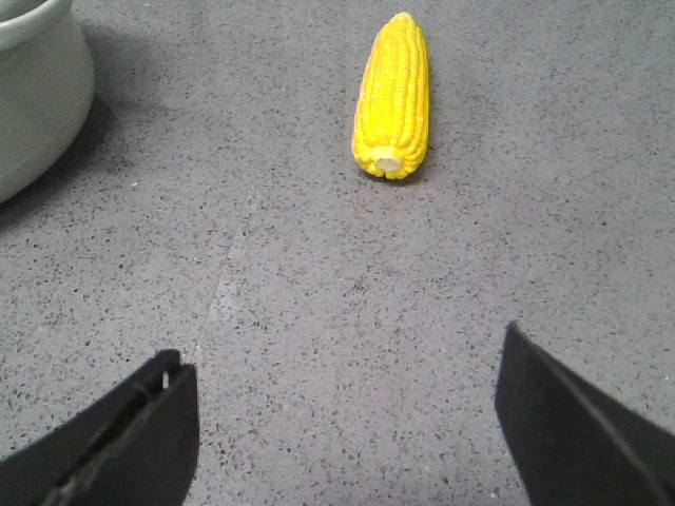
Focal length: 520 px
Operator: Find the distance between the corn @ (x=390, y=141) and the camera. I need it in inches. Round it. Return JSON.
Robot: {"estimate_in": 13}
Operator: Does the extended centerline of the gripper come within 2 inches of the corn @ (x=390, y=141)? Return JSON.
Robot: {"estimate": true}
